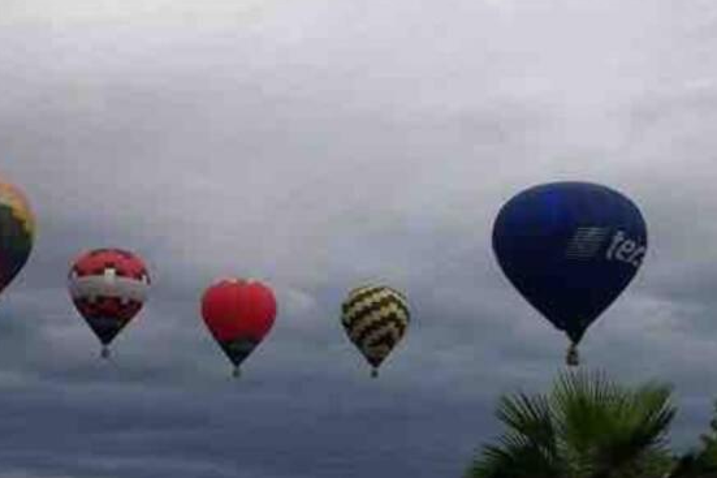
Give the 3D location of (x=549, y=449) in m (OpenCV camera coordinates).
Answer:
(2.47, 2.73, 23.90)

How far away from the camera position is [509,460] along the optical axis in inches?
936

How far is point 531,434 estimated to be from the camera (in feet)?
78.3

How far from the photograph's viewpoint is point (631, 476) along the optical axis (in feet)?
77.6

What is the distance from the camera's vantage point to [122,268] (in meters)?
54.1

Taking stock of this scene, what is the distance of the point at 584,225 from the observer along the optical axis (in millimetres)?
40734

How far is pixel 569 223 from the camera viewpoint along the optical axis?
40.8 metres

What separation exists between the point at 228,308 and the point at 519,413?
36.2 m

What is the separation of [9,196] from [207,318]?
1497cm

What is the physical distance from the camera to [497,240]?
4288cm

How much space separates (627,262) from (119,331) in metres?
18.8

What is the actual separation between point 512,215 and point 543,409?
18.4 m

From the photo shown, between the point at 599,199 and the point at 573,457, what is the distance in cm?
1752

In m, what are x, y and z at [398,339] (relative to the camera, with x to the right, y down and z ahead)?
(1.32, 3.30, 60.54)

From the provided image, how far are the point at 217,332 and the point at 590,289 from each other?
68.6 ft

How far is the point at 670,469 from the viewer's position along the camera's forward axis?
2400cm

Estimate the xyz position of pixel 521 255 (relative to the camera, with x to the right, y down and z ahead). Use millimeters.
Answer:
(3690, 384, 41929)

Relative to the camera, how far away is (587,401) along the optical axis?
23946 millimetres
